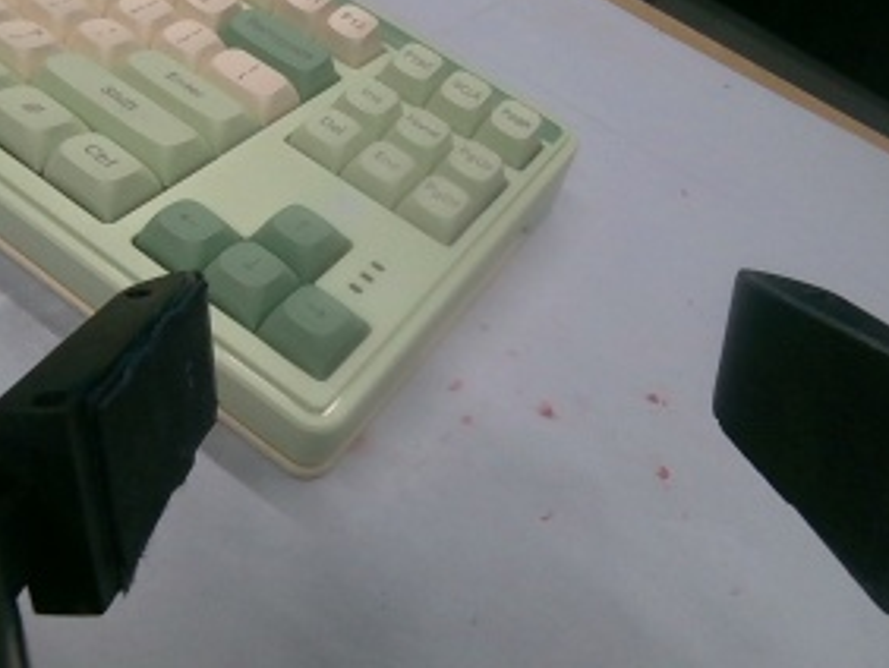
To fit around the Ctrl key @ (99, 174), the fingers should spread 1.5 centimeters.
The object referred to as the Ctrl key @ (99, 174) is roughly 2.2 centimeters long.
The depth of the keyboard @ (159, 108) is 18.3 centimeters.
